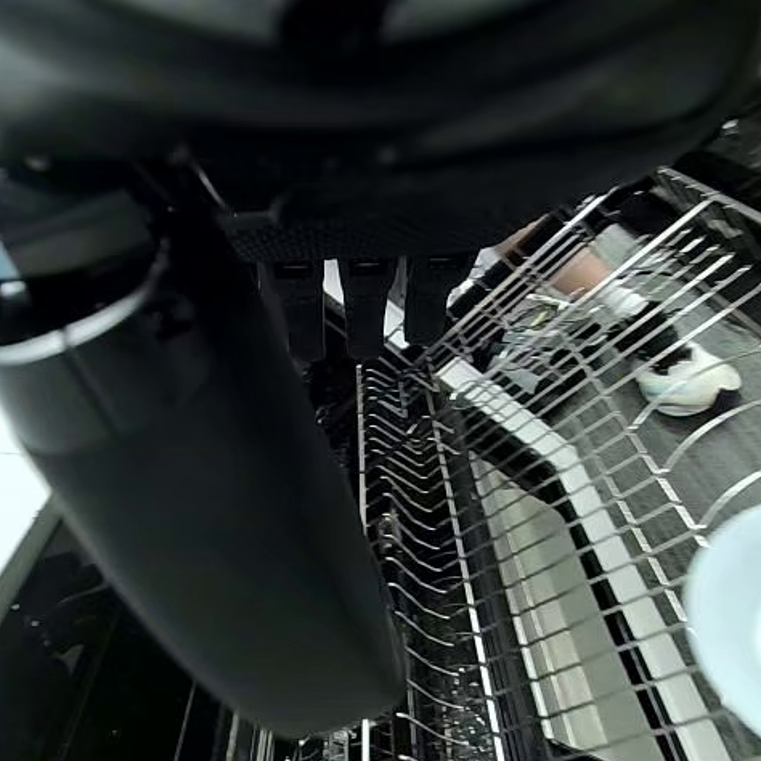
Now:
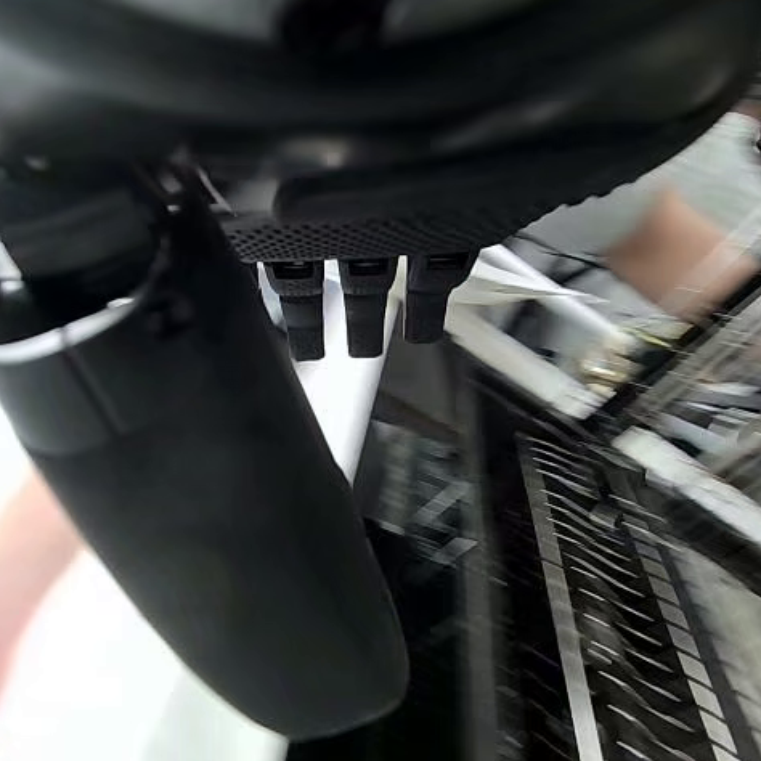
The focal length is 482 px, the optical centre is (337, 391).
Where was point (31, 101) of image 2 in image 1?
on the gripper
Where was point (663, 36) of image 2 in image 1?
on the gripper
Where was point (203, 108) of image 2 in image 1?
on the gripper
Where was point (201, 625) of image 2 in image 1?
on the gripper
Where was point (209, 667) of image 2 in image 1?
on the gripper
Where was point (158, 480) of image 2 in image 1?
on the gripper
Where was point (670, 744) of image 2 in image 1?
[433, 607]
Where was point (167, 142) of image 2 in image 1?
on the gripper
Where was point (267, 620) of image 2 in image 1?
on the gripper
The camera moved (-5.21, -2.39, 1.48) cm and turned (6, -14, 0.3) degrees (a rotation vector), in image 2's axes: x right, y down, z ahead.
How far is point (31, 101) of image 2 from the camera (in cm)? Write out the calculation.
In image 1: it moves with the camera, so can't triangulate
Depth ≈ 4.2 cm
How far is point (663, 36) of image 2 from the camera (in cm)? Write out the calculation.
In image 1: it moves with the camera, so can't triangulate
Depth ≈ 4.2 cm
